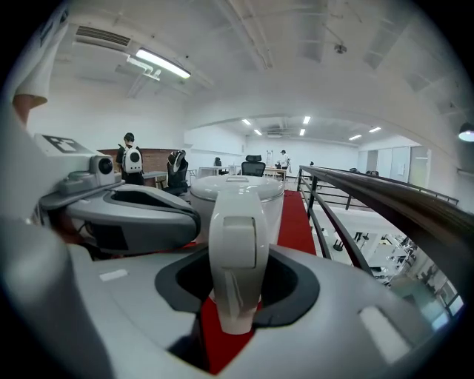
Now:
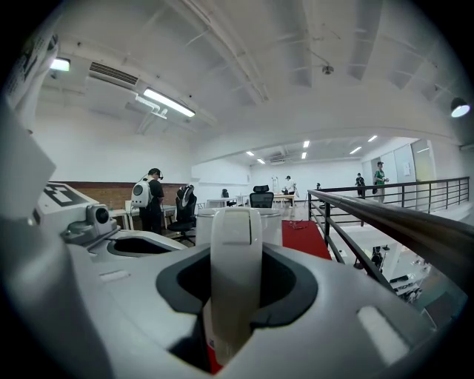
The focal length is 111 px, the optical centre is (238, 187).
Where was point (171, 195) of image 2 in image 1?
[162, 161]
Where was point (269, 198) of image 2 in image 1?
[260, 170]
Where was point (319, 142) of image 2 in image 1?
[320, 121]
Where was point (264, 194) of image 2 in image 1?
[256, 164]
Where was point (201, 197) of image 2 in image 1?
[193, 163]
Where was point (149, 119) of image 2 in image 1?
[141, 81]
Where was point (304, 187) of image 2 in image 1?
[298, 163]
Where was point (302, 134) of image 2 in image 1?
[304, 108]
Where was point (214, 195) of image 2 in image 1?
[206, 163]
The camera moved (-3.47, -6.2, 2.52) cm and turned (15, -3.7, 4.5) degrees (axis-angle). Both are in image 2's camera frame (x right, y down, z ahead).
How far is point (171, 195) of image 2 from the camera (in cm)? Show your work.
In image 1: (162, 161)
Lens distortion: too large to triangulate
Depth ≈ 317.0 cm
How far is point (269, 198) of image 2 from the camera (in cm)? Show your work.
In image 1: (260, 170)
Lens distortion: small
Without the rotation = (260, 170) rotated by (-15, 3.7, -4.5) degrees = (267, 197)
Parallax in x = 267 − 269 = -2 px, too small to triangulate
Depth ≈ 210.5 cm
